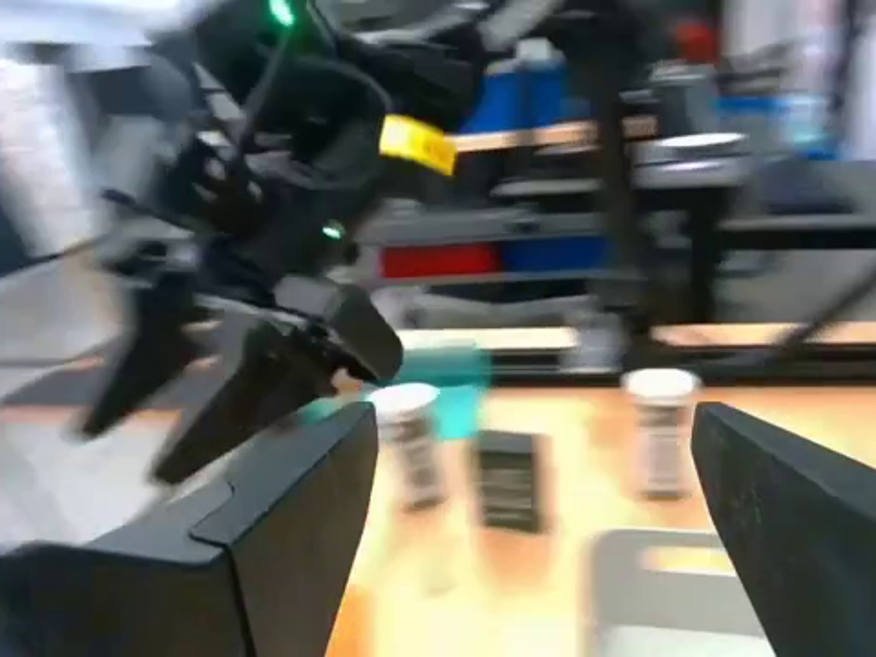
Input: Relative to the TCP, is the white-lidded jar near (661, 389) off to the right? (Y/N)
Output: Y
Input: Given the gripper's current pointing direction, how far ahead of the fingertips is the white-lidded jar near (661, 389) (centimeters)? Round it.
Output: Still 34 cm.
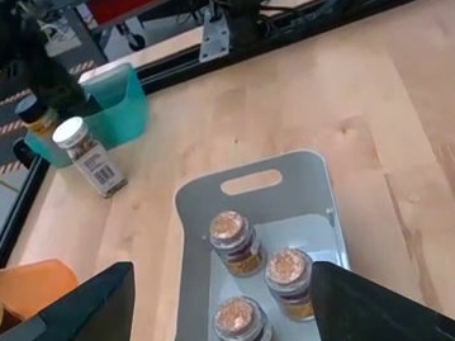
Input: Relative to the TCP, is the grey bin near (289, 208) off to the right? (Y/N)
Output: Y
Input: Given the gripper's current pointing direction, how far ahead of the fingertips is the grey bin near (289, 208) (centimeters)? Round it.
Output: Still 28 cm.
